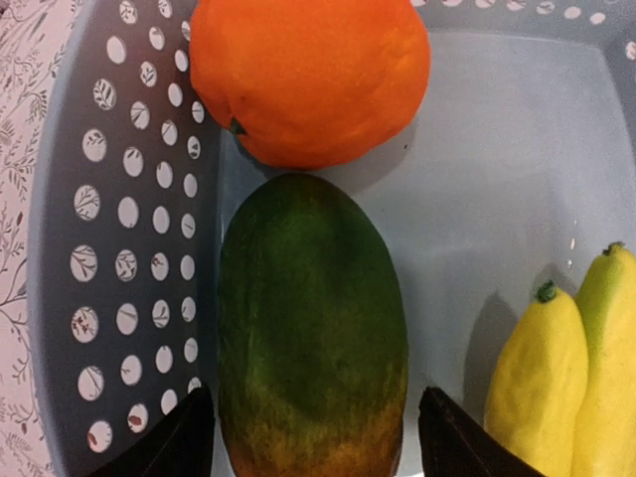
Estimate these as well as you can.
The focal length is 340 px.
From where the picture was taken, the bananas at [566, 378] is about 2.6 inches away.
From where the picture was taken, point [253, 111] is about 3.2 inches away.
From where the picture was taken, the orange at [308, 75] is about 2.9 inches away.
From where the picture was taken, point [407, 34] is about 3.1 inches away.
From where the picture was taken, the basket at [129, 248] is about 3.4 inches away.
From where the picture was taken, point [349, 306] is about 3.5 inches away.
